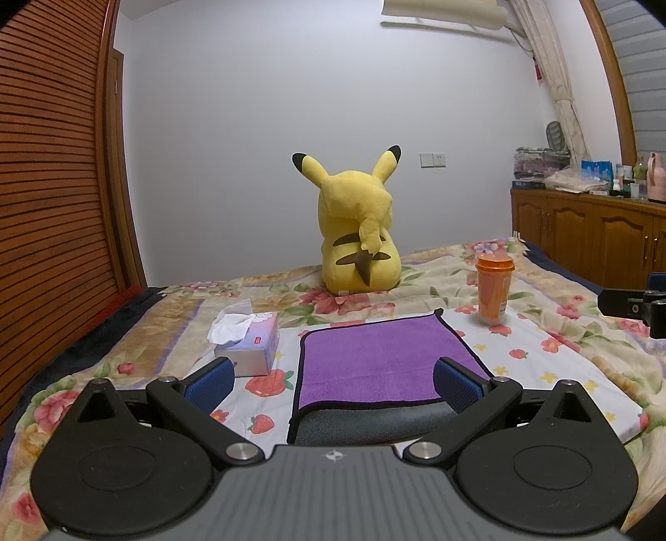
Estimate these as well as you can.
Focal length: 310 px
**Question:** Is the tissue box located at (249, 341) at a shallower depth than the yellow plush toy located at (357, 232)? Answer yes or no.
**Answer:** yes

**Question:** I'd like the distance from the camera to the orange cup located at (493, 291). Reply in plain English.
**Answer:** In camera coordinates, the orange cup located at (493, 291) has a depth of 555 millimeters.

**Question:** What's the as-the-crow-flies distance from the orange cup located at (493, 291) to the yellow plush toy located at (357, 232)? Reply in plain English.
**Answer:** From the orange cup located at (493, 291) to the yellow plush toy located at (357, 232) it is 427 millimeters.

**Question:** How far is it from the floral bed located at (561, 333) over to the spot at (279, 344)? Reply in plain English.
**Answer:** The 3D distance between the floral bed located at (561, 333) and the spot at (279, 344) comes to 598 millimeters.

**Question:** Say whether the spot at (432, 360) is located less than 400 millimeters from the camera that shot this. Answer yes or no.
**Answer:** no

**Question:** Is the spot at (165, 243) further away from the camera than the floral bed located at (561, 333)? Answer yes or no.
**Answer:** yes

**Question:** Distance of the tissue box located at (249, 341) relative to the spot at (432, 360)? Reply in plain English.
**Answer:** The segment joining the spot at (432, 360) and the tissue box located at (249, 341) has a length of 305 millimeters.

**Question:** Estimate how far from the lens the spot at (170, 117) is. Reply in plain English.
**Answer:** Along the camera's viewing axis, the spot at (170, 117) is 1540 millimeters out.

